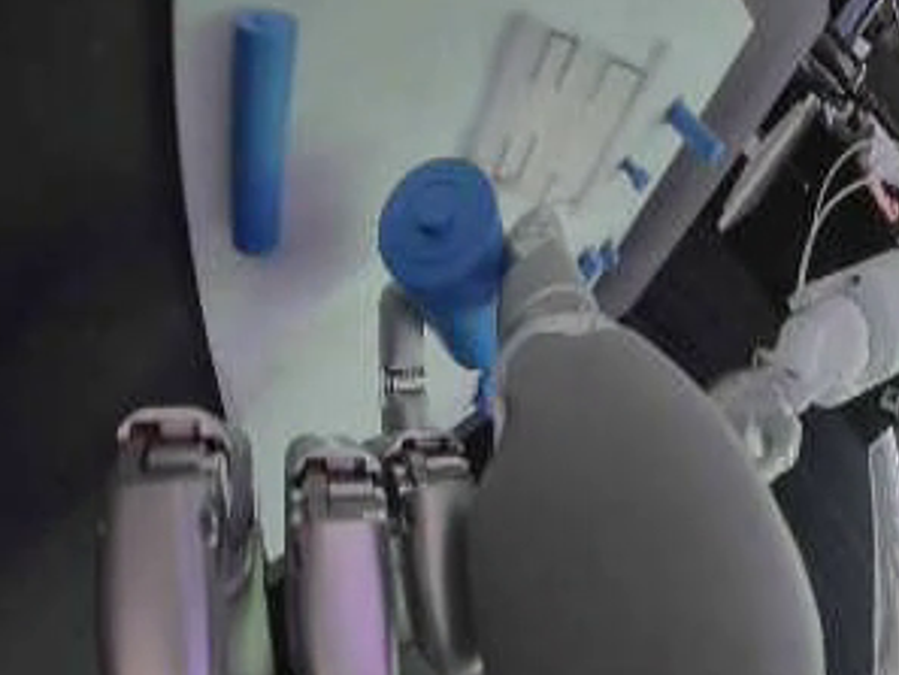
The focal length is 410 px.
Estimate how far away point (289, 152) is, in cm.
9.8
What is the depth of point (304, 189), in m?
0.11
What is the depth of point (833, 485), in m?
1.80
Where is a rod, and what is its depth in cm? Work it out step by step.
Location: (258, 125)
Opposite edges: (247, 252), (266, 10)
Size in the image = sqrt((266 - 247)**2 + (252 - 10)**2) = 243 px
True size ~ 4.7 cm
Depth = focal length * true size / size in the image = 410 * 4.7 / 243 = 7.9 cm
